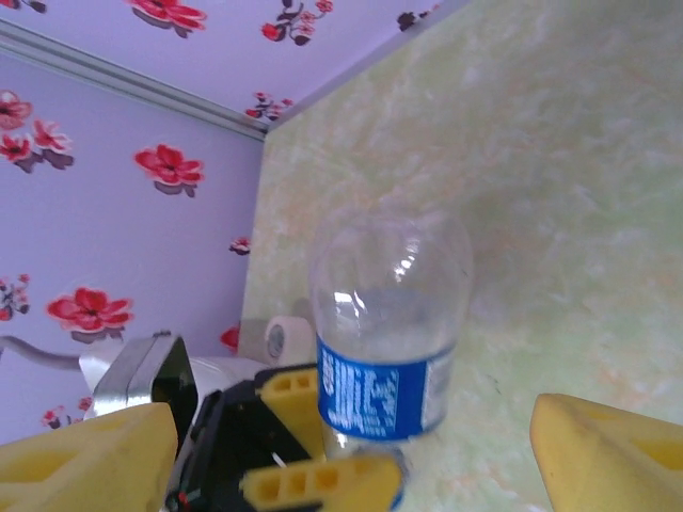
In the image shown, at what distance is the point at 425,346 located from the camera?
0.498 ft

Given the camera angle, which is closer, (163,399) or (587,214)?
(163,399)

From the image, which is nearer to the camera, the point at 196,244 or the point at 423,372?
the point at 423,372

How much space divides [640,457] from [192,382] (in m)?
0.194

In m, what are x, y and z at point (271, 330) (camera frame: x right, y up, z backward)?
(-0.095, -0.096, -0.545)

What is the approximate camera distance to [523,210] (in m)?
0.327

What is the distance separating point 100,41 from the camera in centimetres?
60.5

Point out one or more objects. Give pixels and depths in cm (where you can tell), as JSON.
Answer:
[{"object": "grey metal strip", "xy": [127, 77], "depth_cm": 67.3}, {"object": "pale green marbled table", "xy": [555, 160], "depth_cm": 31.3}, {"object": "clear plastic bottle", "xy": [390, 321]}, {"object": "purple wall", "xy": [107, 213], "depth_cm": 66.9}]

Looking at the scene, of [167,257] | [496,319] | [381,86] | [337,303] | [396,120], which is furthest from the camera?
[167,257]

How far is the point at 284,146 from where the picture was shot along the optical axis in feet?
2.284

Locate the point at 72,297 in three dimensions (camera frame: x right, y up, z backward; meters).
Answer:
(-0.421, -0.062, -0.635)

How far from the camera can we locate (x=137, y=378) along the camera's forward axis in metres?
0.165

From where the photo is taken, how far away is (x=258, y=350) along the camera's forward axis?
0.645m

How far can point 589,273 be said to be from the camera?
0.280 metres

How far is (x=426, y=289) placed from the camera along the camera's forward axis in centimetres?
14.7

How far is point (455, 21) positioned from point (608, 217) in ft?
0.879

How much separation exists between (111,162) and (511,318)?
2.147 feet

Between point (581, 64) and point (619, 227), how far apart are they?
13.1 centimetres
